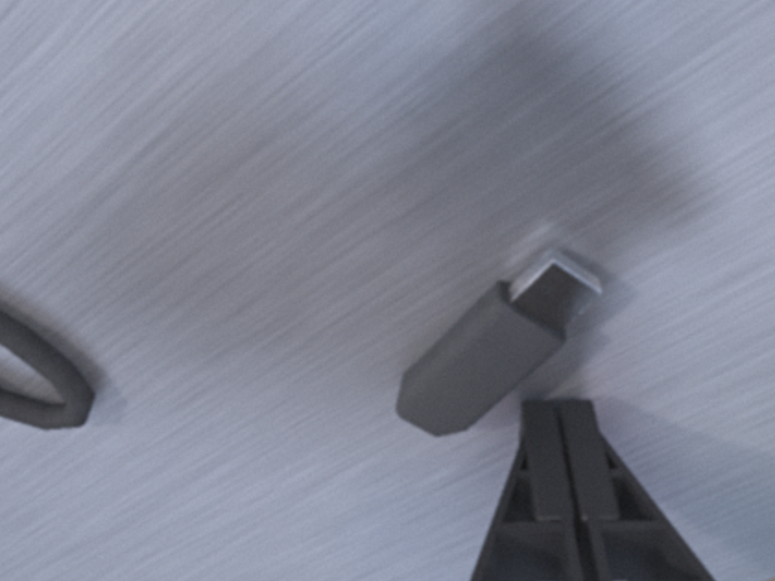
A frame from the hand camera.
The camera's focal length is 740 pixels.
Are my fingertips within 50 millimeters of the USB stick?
yep
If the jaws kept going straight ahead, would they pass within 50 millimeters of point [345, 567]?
nope
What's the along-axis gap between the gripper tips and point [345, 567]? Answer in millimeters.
7
